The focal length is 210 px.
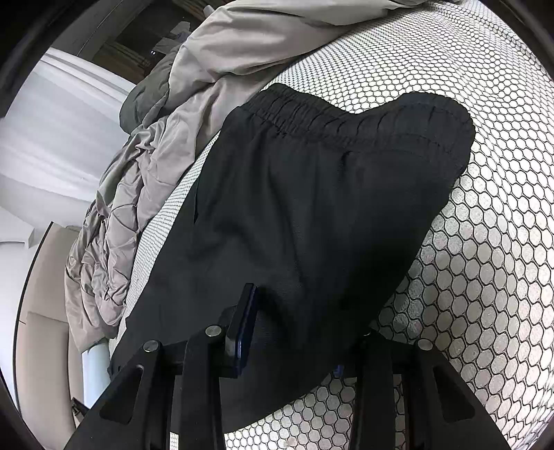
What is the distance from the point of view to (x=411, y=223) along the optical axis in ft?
0.315

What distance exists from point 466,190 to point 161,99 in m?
0.580

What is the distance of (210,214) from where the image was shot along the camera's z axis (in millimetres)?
196

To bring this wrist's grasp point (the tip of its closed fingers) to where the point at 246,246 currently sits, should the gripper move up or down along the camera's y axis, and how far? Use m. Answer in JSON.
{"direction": "up", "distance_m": 0.030}

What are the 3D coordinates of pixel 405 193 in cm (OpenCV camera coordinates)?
(6.2, -2.4, 9.7)

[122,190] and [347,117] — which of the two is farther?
[122,190]

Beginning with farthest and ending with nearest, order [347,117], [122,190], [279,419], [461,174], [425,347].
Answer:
1. [122,190]
2. [347,117]
3. [279,419]
4. [461,174]
5. [425,347]

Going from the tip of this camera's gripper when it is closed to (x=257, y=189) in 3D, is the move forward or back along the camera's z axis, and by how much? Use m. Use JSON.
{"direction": "forward", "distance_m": 0.037}

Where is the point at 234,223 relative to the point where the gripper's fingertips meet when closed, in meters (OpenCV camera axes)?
(-0.043, -0.049, 0.043)

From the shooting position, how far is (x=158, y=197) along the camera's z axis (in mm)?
462

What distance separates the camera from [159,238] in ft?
1.326

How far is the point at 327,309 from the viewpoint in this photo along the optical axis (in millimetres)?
108

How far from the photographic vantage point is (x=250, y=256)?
152 millimetres

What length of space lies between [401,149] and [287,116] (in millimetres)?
106

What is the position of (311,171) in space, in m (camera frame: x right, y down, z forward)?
(0.017, -0.046, 0.141)

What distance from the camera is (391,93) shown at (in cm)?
13.5

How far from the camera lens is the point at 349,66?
181mm

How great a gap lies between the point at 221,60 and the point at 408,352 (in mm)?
458

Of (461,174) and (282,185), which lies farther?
(282,185)

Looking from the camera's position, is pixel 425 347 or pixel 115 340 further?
pixel 115 340

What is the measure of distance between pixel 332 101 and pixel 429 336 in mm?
215

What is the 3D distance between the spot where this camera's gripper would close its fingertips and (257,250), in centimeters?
4.0

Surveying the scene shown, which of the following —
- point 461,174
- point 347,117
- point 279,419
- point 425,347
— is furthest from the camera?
point 347,117

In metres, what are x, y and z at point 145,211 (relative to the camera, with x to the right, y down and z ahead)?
(-0.387, -0.076, 0.499)

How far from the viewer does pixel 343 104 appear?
16.8cm

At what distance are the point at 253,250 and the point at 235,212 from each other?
0.041 m

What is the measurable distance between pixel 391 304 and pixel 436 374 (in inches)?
1.93
